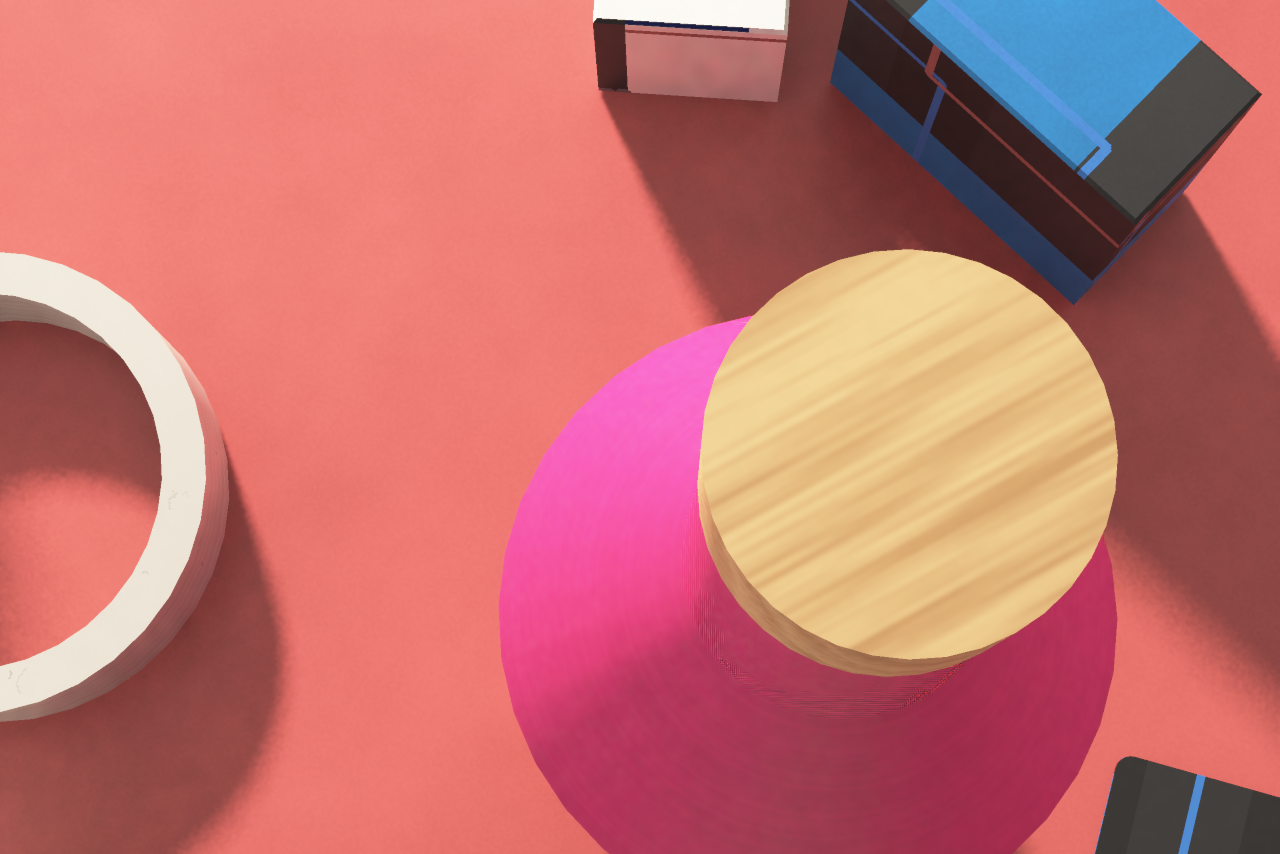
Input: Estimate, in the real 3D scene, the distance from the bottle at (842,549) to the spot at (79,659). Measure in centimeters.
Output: 30.5
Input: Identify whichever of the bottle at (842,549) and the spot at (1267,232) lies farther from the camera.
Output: spot at (1267,232)
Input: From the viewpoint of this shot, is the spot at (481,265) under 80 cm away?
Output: yep
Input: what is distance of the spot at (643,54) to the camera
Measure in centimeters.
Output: 45.6
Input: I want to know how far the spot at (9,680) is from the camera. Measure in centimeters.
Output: 43.5
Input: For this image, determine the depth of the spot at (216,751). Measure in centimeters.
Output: 45.6
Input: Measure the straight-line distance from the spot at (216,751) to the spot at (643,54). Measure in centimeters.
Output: 16.7
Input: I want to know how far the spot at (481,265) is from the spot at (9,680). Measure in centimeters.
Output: 12.9
